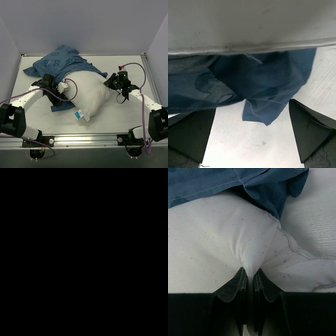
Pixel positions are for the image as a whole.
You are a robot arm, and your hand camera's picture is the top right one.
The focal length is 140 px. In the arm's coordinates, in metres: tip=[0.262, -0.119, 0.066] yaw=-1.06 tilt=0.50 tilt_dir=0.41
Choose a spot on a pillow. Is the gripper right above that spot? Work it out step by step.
Pillow: at (251, 24)
Going straight down, the gripper lands at: (252, 90)
Offset right in the image ≈ 0.000 m
Offset up in the image ≈ 0.078 m
Image right, in the arm's axes = (cos(yaw), sin(yaw)) = (cos(-1.06), sin(-1.06)) = (0.489, -0.872)
Image up, in the arm's axes = (-sin(yaw), cos(yaw)) = (0.872, 0.489)
Move = offset right × image right + offset up × image up = 0.000 × (0.489, -0.872) + 0.078 × (0.872, 0.489) = (0.068, 0.038) m
Goal = tip + move = (0.262, -0.119) + (0.068, 0.038) = (0.330, -0.081) m
Length of the move = √(0.068² + 0.038²) = 0.078 m
Lined up (within 0.02 m)? 0.078 ≥ 0.02, so no
